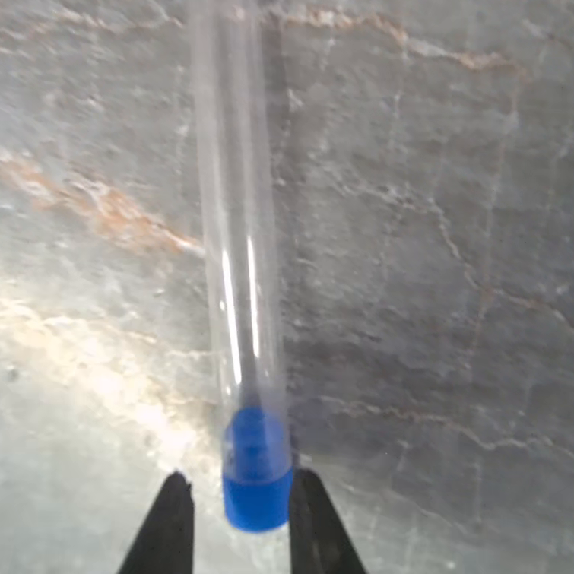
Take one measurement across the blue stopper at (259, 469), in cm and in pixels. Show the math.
Real span ≈ 1.4 cm
Endpoints: (225, 468), (292, 471)
Apparent span = √((292 − 225)² + (471 − 468)²) = 67 px
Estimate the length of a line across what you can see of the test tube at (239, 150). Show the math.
Real span ≈ 1.6 cm
Endpoints: (198, 153), (269, 148)
Apparent span = √((269 − 198)² + (153 − 148)²) = 71 px
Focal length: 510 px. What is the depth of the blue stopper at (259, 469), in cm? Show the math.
Distance = focal length × real span / apparent span = 510 × 1.4 / 67 = 10.7 cm
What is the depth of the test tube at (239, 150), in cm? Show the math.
Distance = focal length × real span / apparent span = 510 × 1.6 / 71 = 11.5 cm
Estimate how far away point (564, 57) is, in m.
0.101
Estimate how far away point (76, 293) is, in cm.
12.1
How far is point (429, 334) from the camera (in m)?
0.110
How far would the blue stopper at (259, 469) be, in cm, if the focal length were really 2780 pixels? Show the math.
Distance = focal length × real span / apparent span = 2780 × 1.4 / 67 = 58.1 cm
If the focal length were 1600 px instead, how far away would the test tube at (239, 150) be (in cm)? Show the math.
Distance = focal length × real span / apparent span = 1600 × 1.6 / 71 = 36.1 cm
